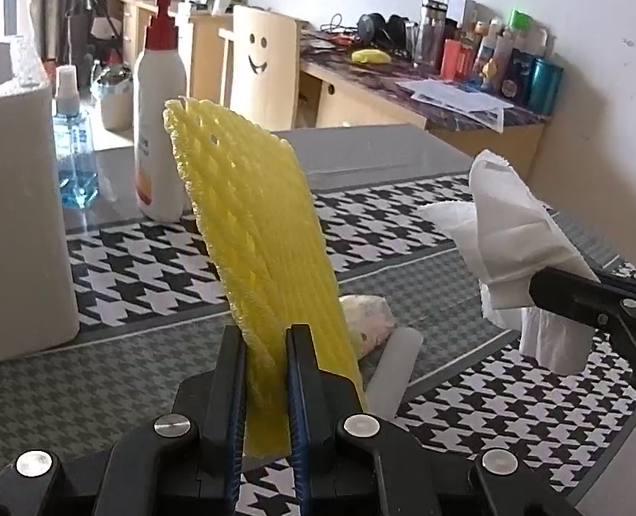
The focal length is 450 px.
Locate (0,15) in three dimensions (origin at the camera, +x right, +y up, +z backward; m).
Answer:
(-2.442, 1.877, -2.490)

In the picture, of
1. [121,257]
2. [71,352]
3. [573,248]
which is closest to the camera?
[573,248]

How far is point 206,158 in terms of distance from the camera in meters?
0.124

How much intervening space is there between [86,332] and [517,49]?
4.119ft

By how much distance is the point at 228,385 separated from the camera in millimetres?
95

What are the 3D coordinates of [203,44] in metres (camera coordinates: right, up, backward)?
(-0.449, 0.856, -1.627)

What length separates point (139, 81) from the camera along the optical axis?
12.13 inches

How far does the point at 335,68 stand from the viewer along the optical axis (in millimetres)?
1000

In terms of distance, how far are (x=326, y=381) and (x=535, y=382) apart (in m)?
0.251

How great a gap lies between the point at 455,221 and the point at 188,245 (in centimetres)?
22.9

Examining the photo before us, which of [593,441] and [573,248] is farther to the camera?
[593,441]

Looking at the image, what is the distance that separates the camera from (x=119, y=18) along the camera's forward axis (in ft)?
8.369

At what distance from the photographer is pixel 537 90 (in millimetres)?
1061

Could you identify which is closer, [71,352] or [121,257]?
[71,352]

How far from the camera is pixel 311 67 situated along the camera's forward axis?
1018 mm

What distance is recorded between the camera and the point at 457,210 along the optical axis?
0.195m

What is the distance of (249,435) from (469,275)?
0.315 meters

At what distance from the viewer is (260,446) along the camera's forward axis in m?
0.114

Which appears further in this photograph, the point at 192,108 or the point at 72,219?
the point at 72,219

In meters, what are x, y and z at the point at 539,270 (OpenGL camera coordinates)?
(0.098, -0.007, -0.181)

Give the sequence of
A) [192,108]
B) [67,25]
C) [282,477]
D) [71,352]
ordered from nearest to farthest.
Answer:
1. [192,108]
2. [282,477]
3. [71,352]
4. [67,25]

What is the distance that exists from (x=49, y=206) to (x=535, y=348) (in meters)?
0.248

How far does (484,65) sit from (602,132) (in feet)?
1.233
